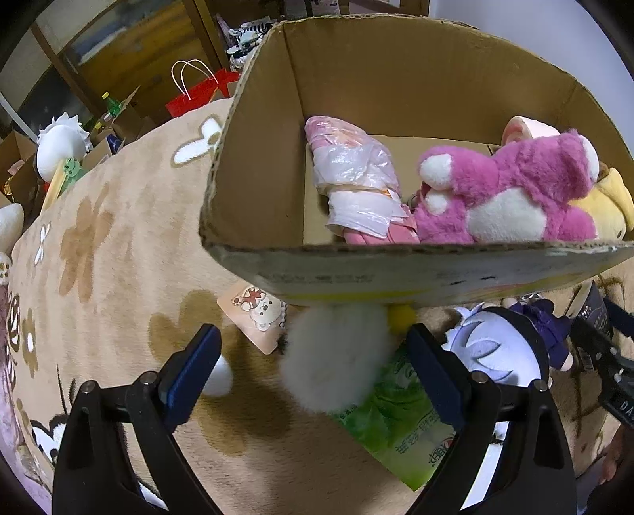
Distance from the green packet at pixel column 400, row 420 to the cardboard box at pixel column 254, row 151? Report lengths in inches.
Answer:
The vector from the cardboard box at pixel column 254, row 151 to the green packet at pixel column 400, row 420 has a length of 5.1 in.
What is the depth value of the green packet at pixel column 400, row 420? Report lengths in inches.
Answer:
The distance between the lens and the green packet at pixel column 400, row 420 is 3.7 in.
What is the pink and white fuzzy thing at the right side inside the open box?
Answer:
A plush toy
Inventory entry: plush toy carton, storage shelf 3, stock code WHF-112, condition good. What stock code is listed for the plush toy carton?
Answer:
The stock code listed is WHF-112.
Would you say the cardboard box at pixel column 254, row 151 sits under 4.7 in away from the camera? True or false?
Answer:
true
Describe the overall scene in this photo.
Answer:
An open cardboard box with soft toys inside sits over a beige blanket with a brown flower pattern. More toys and a green packet lie on the blanket in front of it, near the open black gripper jaws. Behind, at the upper left, there are a red bag, more boxes and other clutter.
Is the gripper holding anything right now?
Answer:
No, the black jaws are open and don't appear to be gripping anything.
Compare the depth of the pink plush bear at pixel column 511, row 190 and the surface at column 119, row 373. Which is farther?
Answer:
Between the pink plush bear at pixel column 511, row 190 and the surface at column 119, row 373, the greater distance from the camera belongs to the surface at column 119, row 373.
